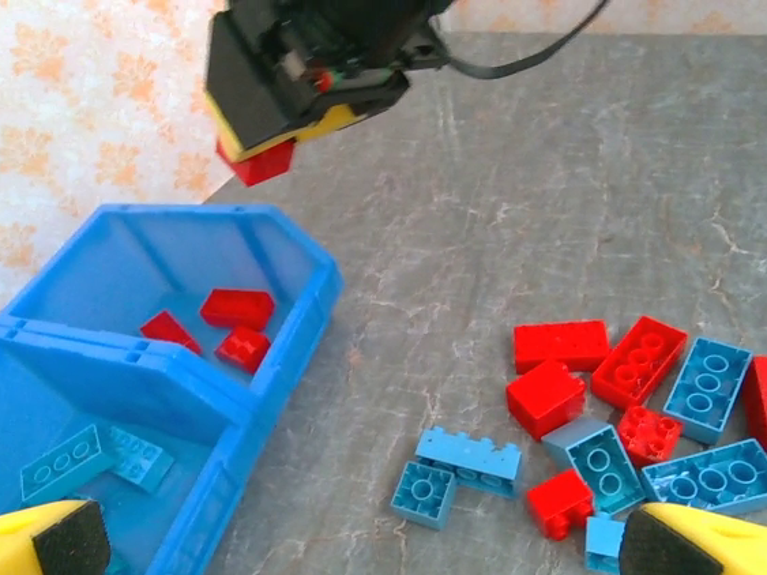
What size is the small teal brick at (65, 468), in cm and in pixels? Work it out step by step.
Physical span ≈ 6.8 cm
Endpoints: (22, 496), (104, 444)
Span in pixels = √((104 - 22)² + (496 - 444)²) = 97 px
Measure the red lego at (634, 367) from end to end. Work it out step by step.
Physical span ≈ 6.8 cm
Endpoints: (606, 401), (669, 327)
Span in pixels = √((669 - 606)² + (401 - 327)²) = 97 px
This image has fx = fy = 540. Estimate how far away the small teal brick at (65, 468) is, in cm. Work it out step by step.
Distance from the camera = focal length × physical span / span in pixels = 540 × 6.8 / 97 = 37.9 cm
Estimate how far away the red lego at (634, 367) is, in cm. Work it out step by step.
Distance from the camera = focal length × physical span / span in pixels = 540 × 6.8 / 97 = 37.9 cm
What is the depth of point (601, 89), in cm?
60.1
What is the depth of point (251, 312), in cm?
48.6
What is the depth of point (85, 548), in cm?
8.7
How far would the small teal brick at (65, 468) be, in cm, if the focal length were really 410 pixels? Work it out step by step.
Distance from the camera = focal length × physical span / span in pixels = 410 × 6.8 / 97 = 28.7 cm
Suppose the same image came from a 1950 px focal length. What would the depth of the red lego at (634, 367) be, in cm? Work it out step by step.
Distance from the camera = focal length × physical span / span in pixels = 1950 × 6.8 / 97 = 136.7 cm
